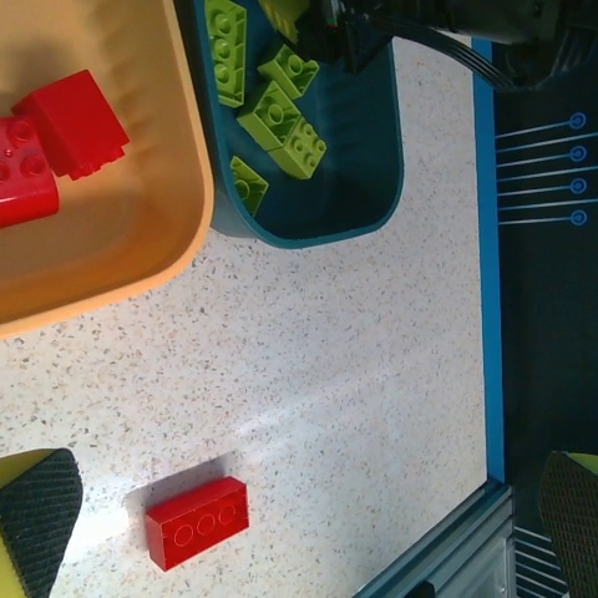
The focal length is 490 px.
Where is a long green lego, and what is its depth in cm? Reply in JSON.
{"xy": [284, 67], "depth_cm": 33.4}
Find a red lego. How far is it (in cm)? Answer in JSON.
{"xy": [204, 516], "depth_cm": 30.4}
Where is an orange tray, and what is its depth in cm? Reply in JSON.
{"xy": [130, 227], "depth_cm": 27.9}
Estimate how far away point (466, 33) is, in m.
0.221
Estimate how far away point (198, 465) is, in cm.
32.6
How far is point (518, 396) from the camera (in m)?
0.647
